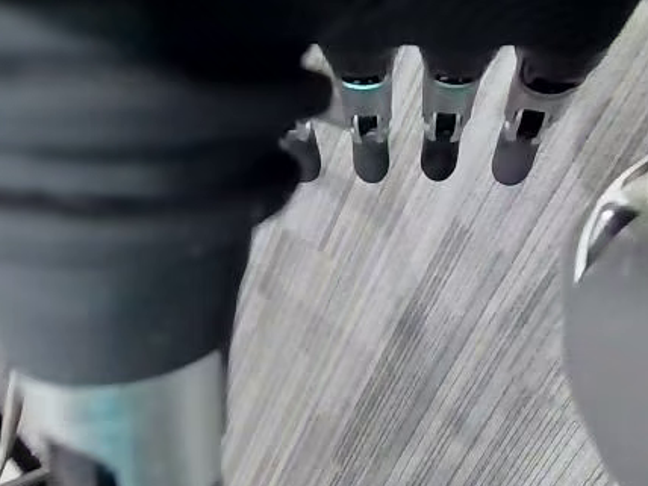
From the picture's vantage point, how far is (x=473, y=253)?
59.7 centimetres

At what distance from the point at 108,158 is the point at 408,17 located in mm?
50

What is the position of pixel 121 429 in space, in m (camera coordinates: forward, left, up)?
(0.070, 0.030, -0.028)

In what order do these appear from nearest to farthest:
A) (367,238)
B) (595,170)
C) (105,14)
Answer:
(105,14) < (595,170) < (367,238)

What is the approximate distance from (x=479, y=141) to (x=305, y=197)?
10.81 inches

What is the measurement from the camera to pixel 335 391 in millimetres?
717

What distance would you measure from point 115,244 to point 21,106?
1.7 cm

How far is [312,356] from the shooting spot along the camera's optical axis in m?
0.735

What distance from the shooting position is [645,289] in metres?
0.174

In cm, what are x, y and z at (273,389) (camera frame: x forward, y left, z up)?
(77.8, 8.5, -25.0)

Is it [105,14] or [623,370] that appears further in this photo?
[623,370]

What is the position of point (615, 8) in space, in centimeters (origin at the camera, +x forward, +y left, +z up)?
(7.7, -5.0, 4.0)

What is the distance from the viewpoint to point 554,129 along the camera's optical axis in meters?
0.539

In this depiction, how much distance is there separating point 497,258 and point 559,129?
171 millimetres

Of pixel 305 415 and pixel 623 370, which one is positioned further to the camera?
pixel 305 415

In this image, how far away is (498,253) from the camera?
1.901 feet

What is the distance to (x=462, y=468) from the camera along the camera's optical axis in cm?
61.9

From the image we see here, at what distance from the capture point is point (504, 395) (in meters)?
0.585

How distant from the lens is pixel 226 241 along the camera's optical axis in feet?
0.210

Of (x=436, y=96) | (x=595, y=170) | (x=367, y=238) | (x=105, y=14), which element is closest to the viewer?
(x=105, y=14)

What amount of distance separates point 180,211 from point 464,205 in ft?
1.903

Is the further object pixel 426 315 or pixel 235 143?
pixel 426 315

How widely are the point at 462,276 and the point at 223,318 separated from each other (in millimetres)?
570
